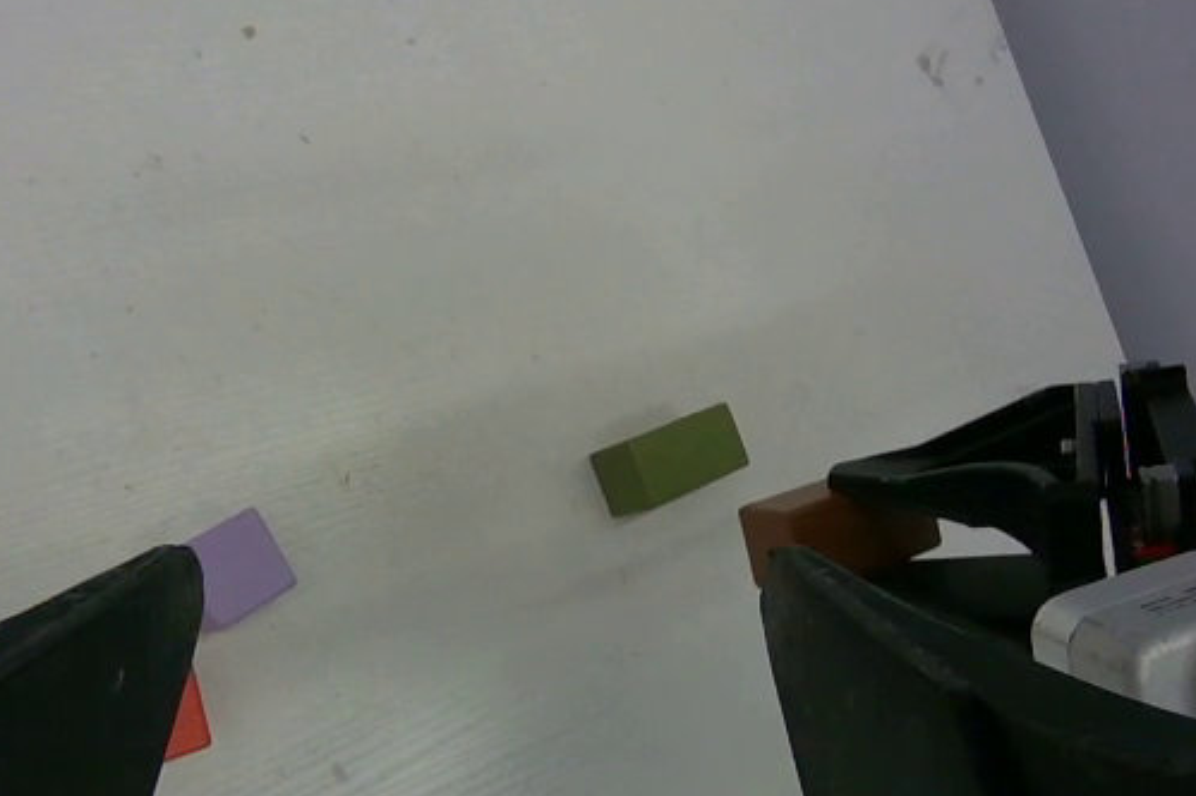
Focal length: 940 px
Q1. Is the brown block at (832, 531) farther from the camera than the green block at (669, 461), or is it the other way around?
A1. the green block

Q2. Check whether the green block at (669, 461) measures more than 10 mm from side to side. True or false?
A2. true

